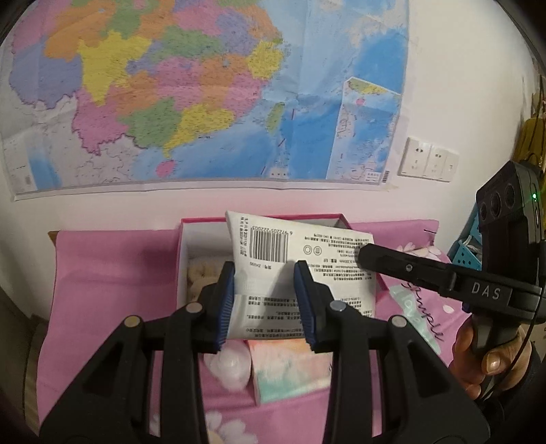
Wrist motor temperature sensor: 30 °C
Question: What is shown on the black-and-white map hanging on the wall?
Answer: The map is multicoloured, not black-and-white.

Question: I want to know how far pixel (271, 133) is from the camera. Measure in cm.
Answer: 29.9

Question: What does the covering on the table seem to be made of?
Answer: Fabric or cloth

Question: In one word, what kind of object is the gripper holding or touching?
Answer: Pack

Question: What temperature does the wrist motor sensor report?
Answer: 30 °C

